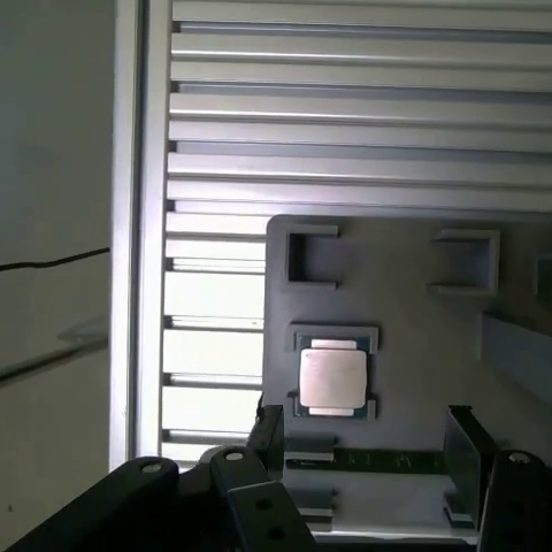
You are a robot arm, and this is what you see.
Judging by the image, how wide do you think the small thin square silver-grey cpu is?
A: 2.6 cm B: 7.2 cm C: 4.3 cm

C

